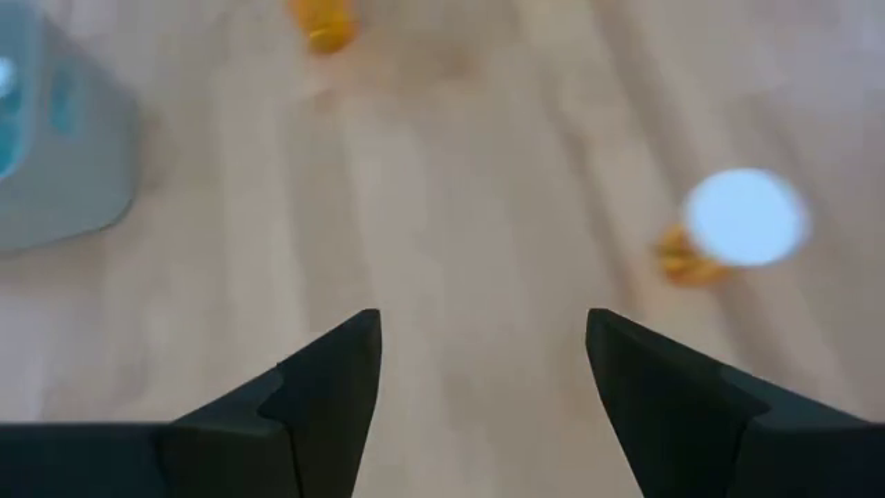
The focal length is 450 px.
Moving the white cap located at [748, 223] away from the photo's centre by pushing: which side is the pusher on, right or left?
=> left
To drag the orange bottle located at [327, 36] away from the white cap located at [748, 223], should I pull it rightward in the picture?
=> no
Should an alarm that triggers when the orange bottle located at [327, 36] is right of the gripper in the camera view stay silent?
=> yes
